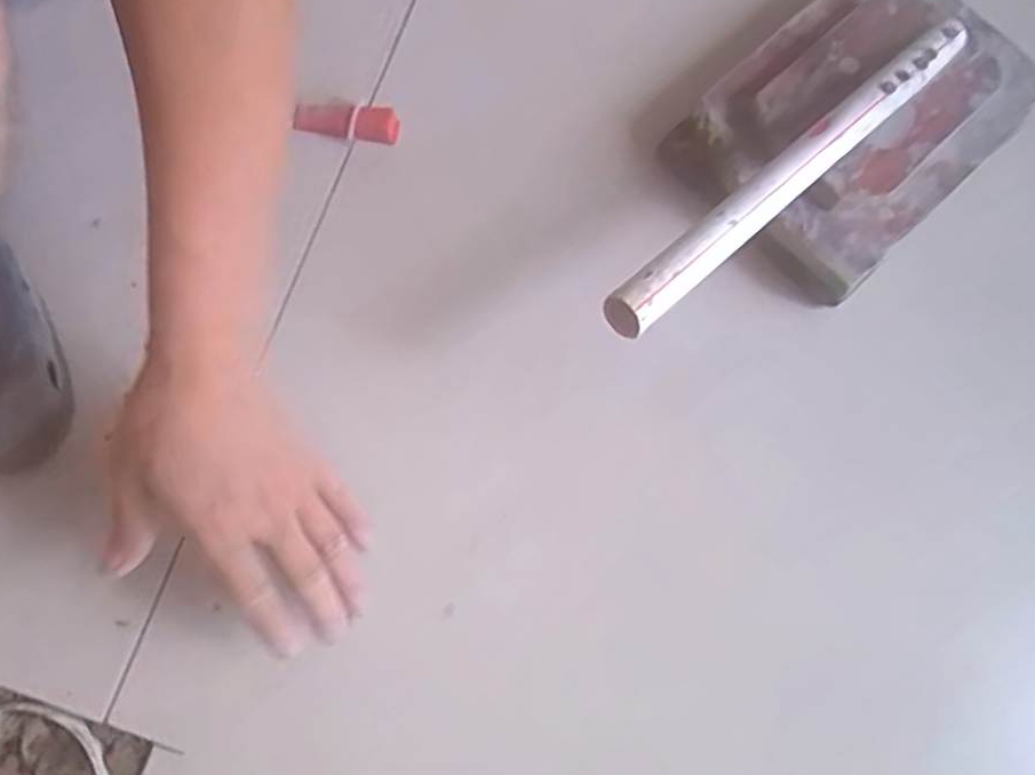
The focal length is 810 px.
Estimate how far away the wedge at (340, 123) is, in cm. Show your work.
Edge pixels: (293, 116), (400, 127)
True size ≈ 7.4 cm
Size in pixels = √((400 - 293)² + (127 - 116)²) = 108 px
Depth = focal length · true size / size in pixels = 810 · 7.4 / 108 = 55.5 cm
